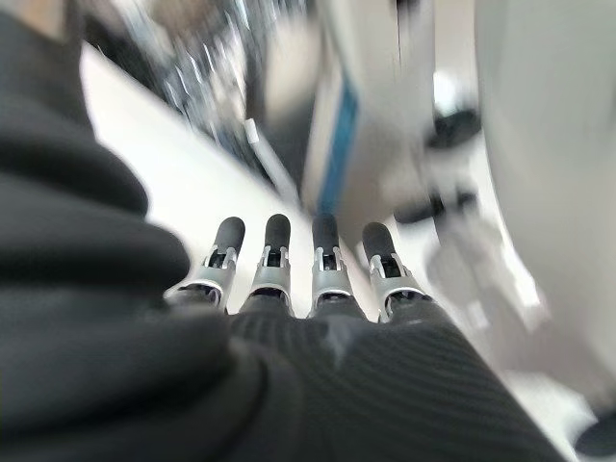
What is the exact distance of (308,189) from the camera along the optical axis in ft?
2.032

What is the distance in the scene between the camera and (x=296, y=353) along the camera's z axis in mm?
60

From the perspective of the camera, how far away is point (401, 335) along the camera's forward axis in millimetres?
64

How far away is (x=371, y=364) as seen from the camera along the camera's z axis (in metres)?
0.058

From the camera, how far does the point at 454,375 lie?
0.055m

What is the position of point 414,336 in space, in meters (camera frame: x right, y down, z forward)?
(0.030, 0.024, 0.064)

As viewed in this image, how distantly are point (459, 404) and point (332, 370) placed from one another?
0.075ft

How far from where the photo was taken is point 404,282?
9.5cm

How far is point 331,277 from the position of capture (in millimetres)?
102

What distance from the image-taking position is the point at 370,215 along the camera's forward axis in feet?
2.379

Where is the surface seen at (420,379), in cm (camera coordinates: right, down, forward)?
(2.7, 2.9, 5.5)

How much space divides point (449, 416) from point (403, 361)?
1.2cm

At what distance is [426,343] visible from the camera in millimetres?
62

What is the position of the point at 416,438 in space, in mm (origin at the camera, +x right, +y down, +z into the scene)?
(22, 34, 46)
